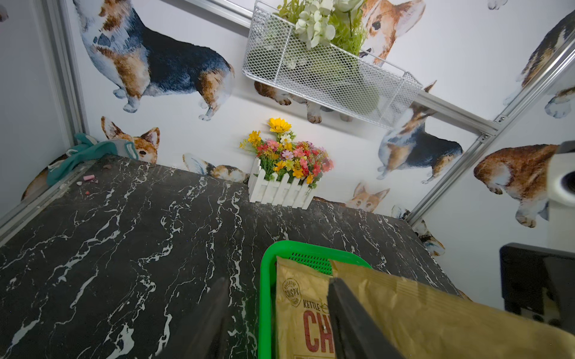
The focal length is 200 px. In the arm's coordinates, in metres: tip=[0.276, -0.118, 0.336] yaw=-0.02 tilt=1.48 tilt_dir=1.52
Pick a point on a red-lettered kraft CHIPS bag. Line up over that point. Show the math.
Red-lettered kraft CHIPS bag: pixel (304, 337)
Going straight down, the gripper lands: below the image
Error right in the image ≈ 0.130 m
Error up in the image ≈ 0.088 m
Image right, in the arm's axes = (cos(yaw), sin(yaw)) = (cos(-0.02), sin(-0.02)) = (1.000, -0.020)
Image up, in the arm's axes = (-sin(yaw), cos(yaw)) = (0.020, 1.000)
Move = error right · image right + error up · image up = 0.130 · (1.000, -0.020) + 0.088 · (0.020, 1.000) = (0.132, 0.085) m
Target = tip + move = (0.276, -0.118) + (0.132, 0.085) = (0.408, -0.033) m
Length of the move = √(0.132² + 0.085²) = 0.157 m
Already lined up (within 0.02 m)? 0.157 ≥ 0.02, so no
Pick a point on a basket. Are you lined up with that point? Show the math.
Basket: pixel (322, 74)
Going straight down, the gripper lands: below the image
Error right in the image ≈ 0.065 m
Error up in the image ≈ 0.397 m
Image right, in the arm's axes = (cos(yaw), sin(yaw)) = (cos(-0.02), sin(-0.02)) = (1.000, -0.020)
Image up, in the arm's axes = (-sin(yaw), cos(yaw)) = (0.020, 1.000)
Move = error right · image right + error up · image up = 0.065 · (1.000, -0.020) + 0.397 · (0.020, 1.000) = (0.073, 0.396) m
Target = tip + move = (0.276, -0.118) + (0.073, 0.396) = (0.349, 0.278) m
Length of the move = √(0.073² + 0.396²) = 0.403 m
Lined up (within 0.02 m)? 0.403 ≥ 0.02, so no
